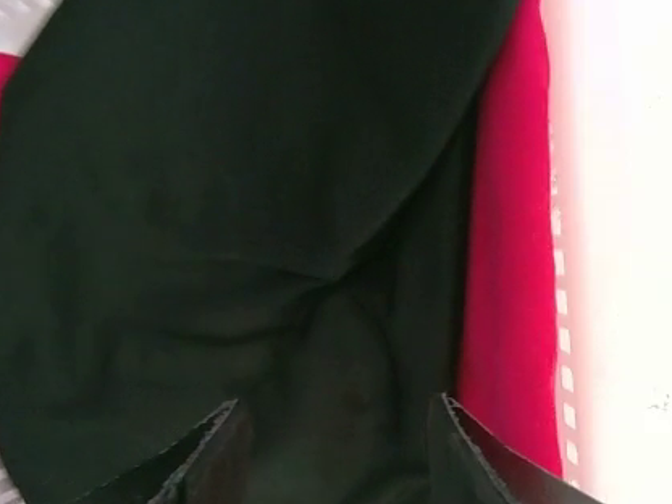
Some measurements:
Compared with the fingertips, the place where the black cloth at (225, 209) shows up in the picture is higher.
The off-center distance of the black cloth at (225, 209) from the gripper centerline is 1.6 in to the left.
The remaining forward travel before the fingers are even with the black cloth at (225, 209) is 4.0 in.
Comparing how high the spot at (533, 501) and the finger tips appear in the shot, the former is lower.
